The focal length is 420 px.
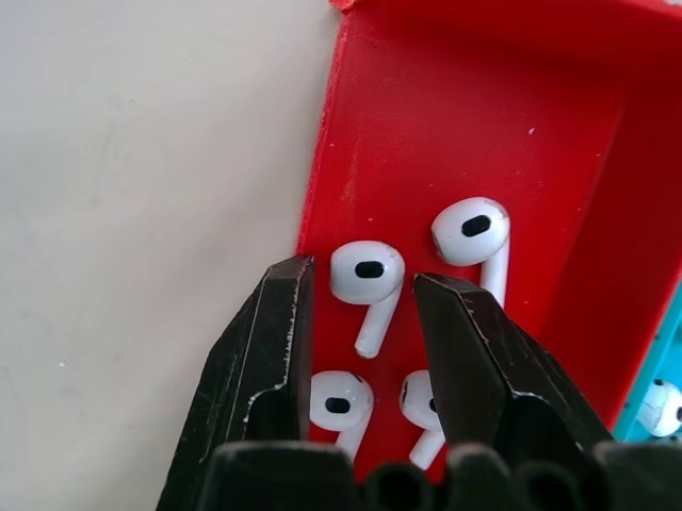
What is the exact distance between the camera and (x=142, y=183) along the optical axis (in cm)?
9.7

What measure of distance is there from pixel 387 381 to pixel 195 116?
0.271ft

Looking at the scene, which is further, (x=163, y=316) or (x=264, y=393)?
(x=163, y=316)

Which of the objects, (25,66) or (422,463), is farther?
(422,463)

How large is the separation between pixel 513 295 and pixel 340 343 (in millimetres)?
48

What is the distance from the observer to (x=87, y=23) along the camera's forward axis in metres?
0.087

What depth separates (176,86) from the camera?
3.62 inches

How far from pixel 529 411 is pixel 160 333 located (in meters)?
0.086

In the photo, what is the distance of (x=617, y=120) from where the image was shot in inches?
4.07

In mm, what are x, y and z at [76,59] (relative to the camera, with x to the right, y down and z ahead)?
(-55, -42, 89)

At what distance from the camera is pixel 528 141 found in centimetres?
10.3

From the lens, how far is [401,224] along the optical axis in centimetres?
10.5

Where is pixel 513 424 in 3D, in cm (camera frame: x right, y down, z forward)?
(2.7, 2.6, 6.3)

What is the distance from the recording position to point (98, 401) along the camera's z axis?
110 millimetres

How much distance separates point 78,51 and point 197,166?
0.110ft

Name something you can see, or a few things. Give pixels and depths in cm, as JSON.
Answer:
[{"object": "red tray", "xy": [448, 129], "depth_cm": 10.0}]

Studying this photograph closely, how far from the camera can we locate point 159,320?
0.346ft

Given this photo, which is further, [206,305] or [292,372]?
[206,305]
